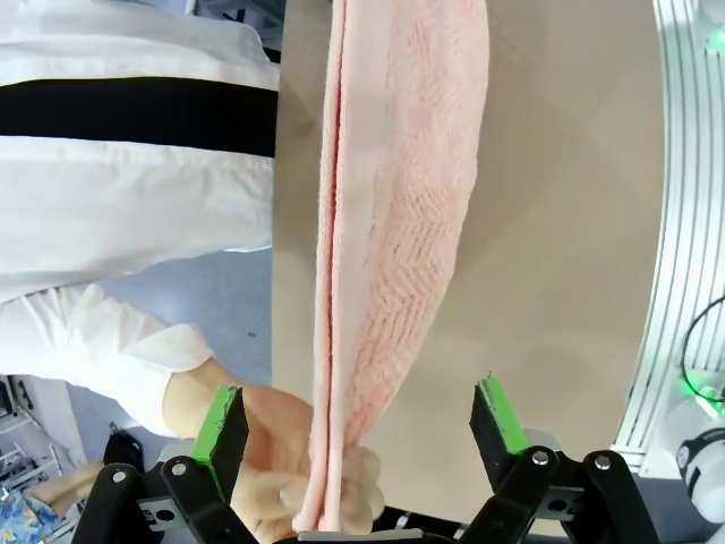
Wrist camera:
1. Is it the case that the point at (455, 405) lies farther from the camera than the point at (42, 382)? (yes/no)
no
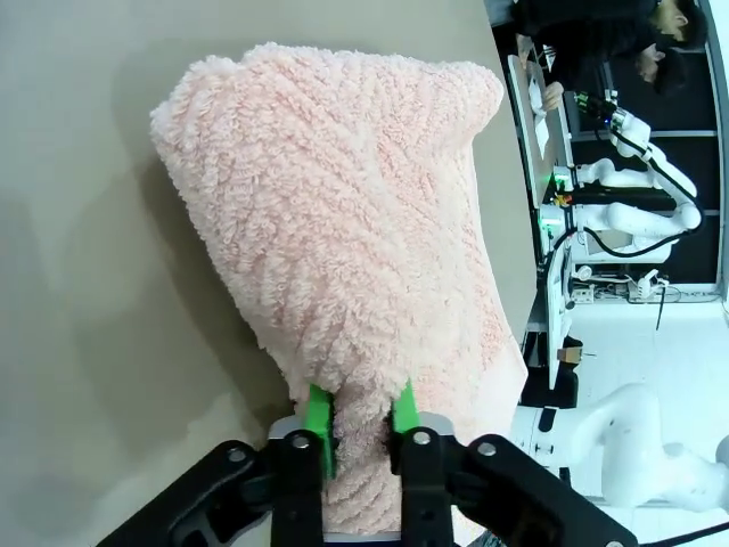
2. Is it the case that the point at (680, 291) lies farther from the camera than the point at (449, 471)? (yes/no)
yes
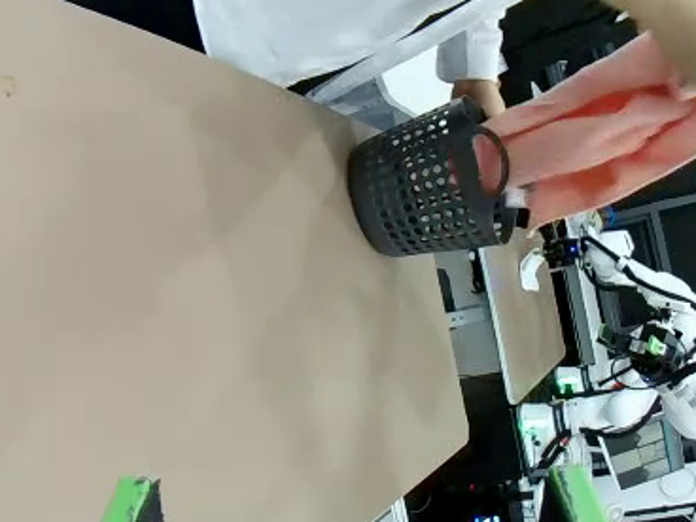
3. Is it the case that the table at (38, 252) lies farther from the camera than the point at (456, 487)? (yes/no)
no
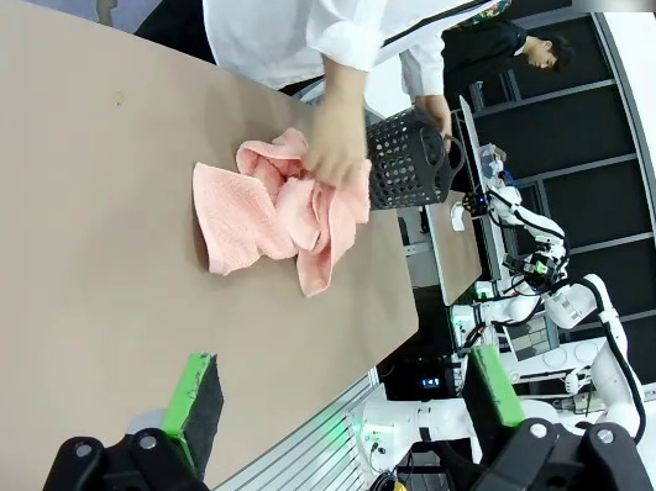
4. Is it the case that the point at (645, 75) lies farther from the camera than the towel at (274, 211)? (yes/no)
yes
